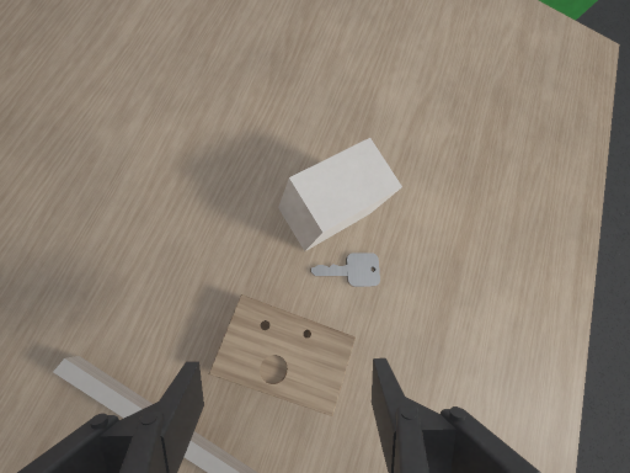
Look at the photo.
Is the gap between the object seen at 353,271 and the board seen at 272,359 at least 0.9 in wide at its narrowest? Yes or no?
yes
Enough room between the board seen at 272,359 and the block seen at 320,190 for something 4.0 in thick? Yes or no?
no
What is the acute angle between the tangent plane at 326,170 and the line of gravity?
about 90 degrees
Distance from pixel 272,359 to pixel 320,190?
about 4.3 in
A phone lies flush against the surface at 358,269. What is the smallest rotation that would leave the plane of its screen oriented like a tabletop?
about 0 degrees
